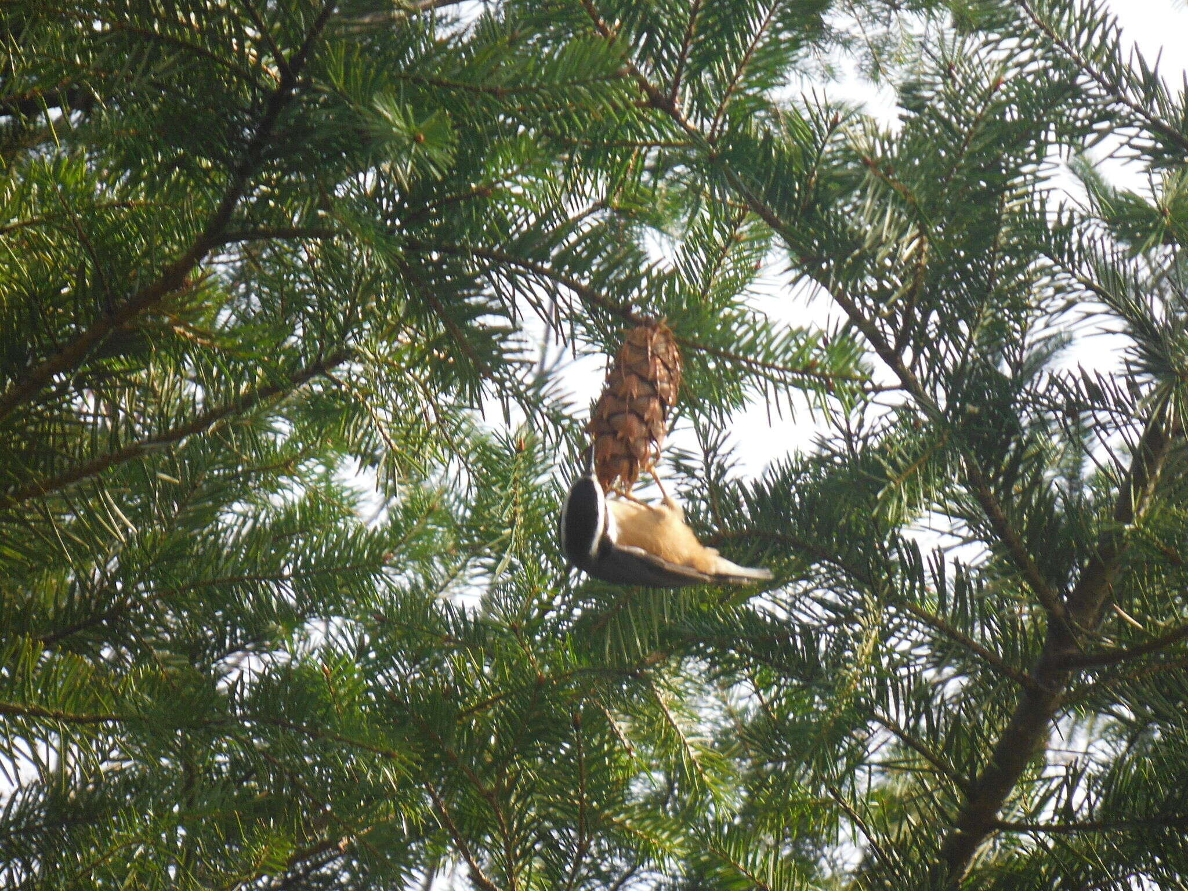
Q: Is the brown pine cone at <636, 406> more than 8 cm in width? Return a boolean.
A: false
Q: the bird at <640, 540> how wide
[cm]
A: 4.7
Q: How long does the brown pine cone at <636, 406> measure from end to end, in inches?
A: 3.2
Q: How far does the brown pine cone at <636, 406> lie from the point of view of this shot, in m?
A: 0.682
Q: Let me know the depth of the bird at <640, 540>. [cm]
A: 69.0
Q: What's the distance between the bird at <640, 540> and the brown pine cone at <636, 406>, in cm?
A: 6.5
